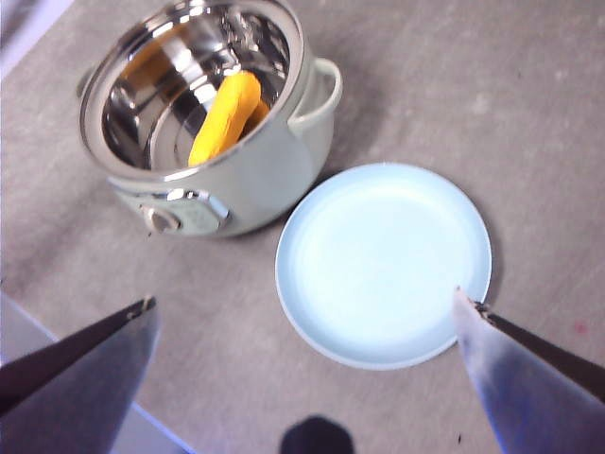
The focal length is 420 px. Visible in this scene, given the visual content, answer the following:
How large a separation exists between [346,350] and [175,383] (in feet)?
0.578

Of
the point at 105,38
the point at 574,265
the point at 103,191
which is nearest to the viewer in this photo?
the point at 574,265

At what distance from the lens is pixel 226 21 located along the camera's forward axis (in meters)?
0.452

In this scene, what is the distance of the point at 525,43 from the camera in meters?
0.481

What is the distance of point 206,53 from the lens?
0.479 metres

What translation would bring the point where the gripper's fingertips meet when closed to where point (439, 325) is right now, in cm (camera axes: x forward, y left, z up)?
(23.8, -11.2, -6.1)

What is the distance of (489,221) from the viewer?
406mm

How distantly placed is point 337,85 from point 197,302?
0.263 m

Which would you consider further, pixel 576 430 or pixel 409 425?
pixel 409 425

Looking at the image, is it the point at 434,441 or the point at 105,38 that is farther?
the point at 105,38

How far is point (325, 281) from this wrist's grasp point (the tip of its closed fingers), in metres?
0.287

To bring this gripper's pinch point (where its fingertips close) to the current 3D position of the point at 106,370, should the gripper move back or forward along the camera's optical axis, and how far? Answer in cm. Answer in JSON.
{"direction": "back", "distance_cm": 3.5}

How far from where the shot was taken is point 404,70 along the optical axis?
514mm

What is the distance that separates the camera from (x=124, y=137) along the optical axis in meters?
0.443

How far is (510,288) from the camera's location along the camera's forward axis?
375 millimetres

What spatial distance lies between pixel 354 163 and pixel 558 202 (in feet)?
0.666

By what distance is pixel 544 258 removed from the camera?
1.242ft

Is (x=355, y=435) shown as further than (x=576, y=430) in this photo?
Yes

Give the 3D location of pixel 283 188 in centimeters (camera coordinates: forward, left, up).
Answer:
(41.3, 2.6, 3.6)

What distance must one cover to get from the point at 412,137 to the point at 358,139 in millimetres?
60

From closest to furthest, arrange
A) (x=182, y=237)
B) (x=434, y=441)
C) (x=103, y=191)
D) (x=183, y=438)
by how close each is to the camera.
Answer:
(x=434, y=441) → (x=183, y=438) → (x=182, y=237) → (x=103, y=191)

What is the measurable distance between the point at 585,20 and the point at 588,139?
0.528 ft

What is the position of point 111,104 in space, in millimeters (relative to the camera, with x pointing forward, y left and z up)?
(438, 204, 124)

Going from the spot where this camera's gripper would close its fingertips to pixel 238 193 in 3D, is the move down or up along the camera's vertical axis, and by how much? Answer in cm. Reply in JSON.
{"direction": "up", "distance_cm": 5.5}

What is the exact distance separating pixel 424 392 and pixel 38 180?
578 millimetres

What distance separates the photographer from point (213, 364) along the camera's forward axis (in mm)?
420

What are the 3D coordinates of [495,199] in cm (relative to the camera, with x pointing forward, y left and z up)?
(41.4, -18.0, 2.6)
